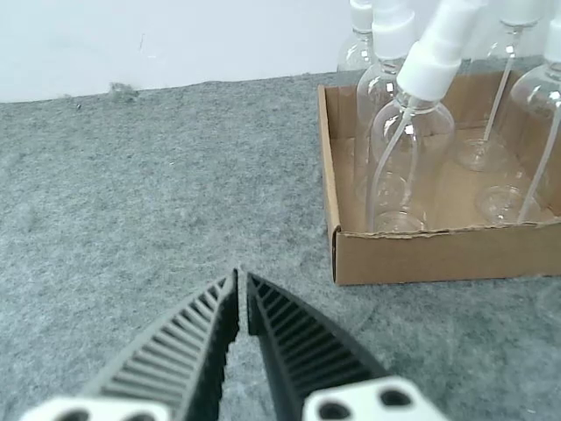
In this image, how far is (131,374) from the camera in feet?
0.274

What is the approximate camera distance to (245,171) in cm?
34.7

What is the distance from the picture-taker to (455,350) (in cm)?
21.1

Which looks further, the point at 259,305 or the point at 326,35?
the point at 326,35

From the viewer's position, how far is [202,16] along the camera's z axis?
0.424m

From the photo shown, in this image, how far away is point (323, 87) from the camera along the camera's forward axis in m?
0.329

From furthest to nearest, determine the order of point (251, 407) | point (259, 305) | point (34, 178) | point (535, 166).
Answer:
point (34, 178), point (535, 166), point (251, 407), point (259, 305)

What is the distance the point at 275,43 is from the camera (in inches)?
17.43

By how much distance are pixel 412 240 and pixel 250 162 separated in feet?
0.593

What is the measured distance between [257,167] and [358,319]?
170 millimetres

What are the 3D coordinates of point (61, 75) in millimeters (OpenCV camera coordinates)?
(-264, -166, 482)

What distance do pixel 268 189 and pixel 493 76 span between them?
0.194 m

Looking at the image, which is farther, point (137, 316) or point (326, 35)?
point (326, 35)

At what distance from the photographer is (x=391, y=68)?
0.223 m

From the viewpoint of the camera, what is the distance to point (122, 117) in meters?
0.444

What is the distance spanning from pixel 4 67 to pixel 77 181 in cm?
22.7

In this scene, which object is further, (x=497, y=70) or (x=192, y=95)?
(x=192, y=95)

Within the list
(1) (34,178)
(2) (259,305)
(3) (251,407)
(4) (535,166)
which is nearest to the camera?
(2) (259,305)

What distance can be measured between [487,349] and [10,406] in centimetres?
27.2

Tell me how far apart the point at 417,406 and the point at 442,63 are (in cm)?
14.7

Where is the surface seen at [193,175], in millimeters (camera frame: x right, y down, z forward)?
(-77, -33, 353)

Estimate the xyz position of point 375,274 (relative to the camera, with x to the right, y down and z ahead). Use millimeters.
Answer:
(58, 38, 239)

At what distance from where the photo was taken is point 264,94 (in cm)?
43.1
